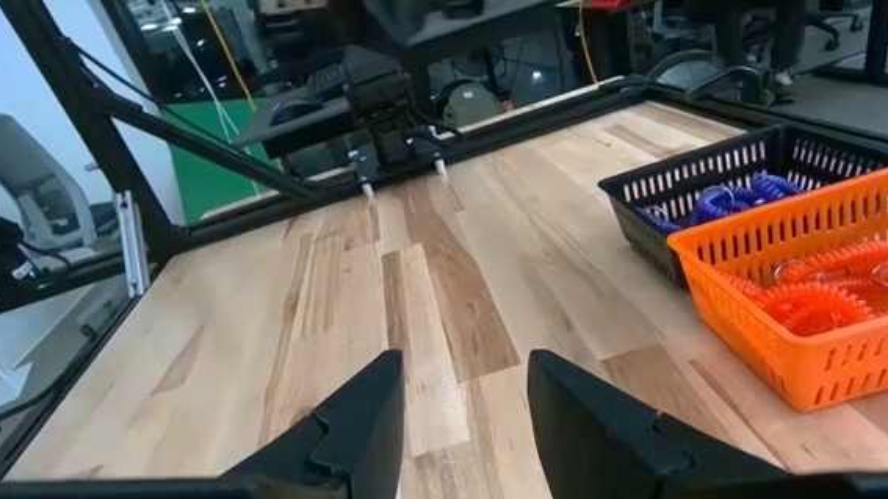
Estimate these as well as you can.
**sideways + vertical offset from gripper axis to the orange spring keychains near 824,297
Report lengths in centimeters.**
Move 19.4cm right and 4.2cm down.

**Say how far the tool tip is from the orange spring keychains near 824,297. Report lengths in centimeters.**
Distance is 24.5cm.

